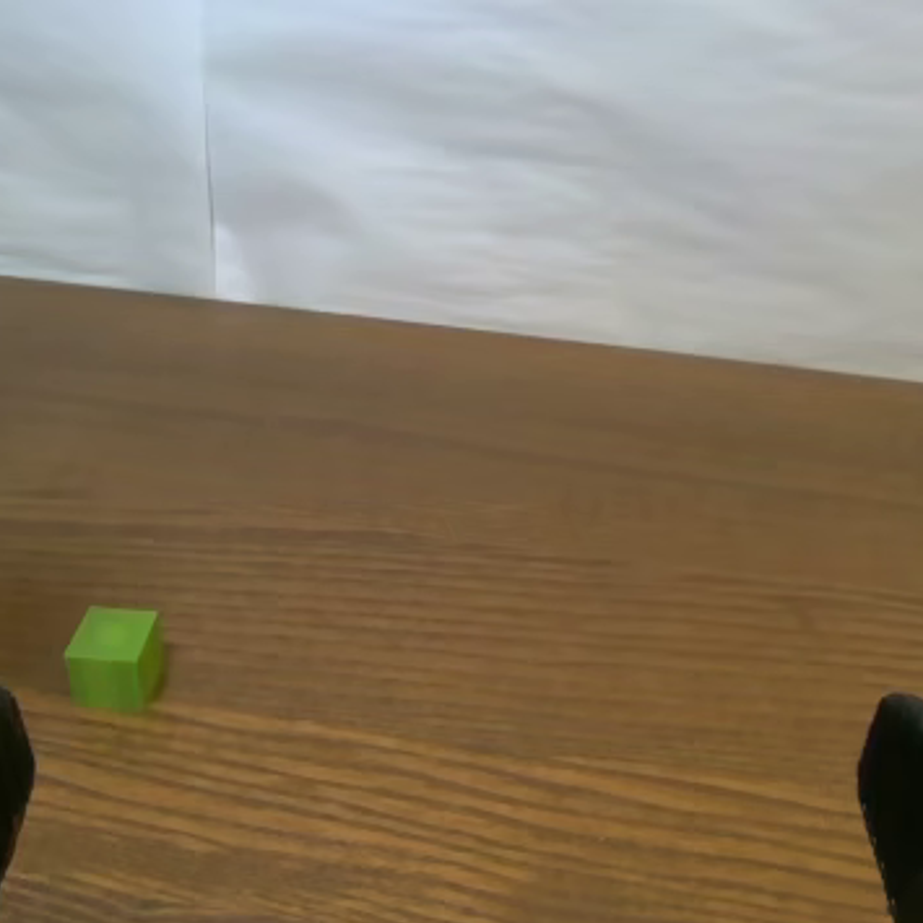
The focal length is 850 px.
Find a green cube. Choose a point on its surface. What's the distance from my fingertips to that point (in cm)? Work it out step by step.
Where the fingertips would meet: pixel (443, 738), depth ≈ 9.9 cm
Green cube: pixel (115, 656), depth ≈ 30.7 cm
Ahead = object depth − fingertip depth = 30.7 − 9.9 = 20.8 cm
Right of the fingertips ≈ -11.8 cm
Down from the fingertips ≈ 3.4 cm
Straight-line distance = √(ahead² + right² + down²) = √(20.8² + (-11.8)² + 3.4²) = 24.2 cm
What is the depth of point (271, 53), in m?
0.548
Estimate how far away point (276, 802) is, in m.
0.288
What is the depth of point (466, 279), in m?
0.616
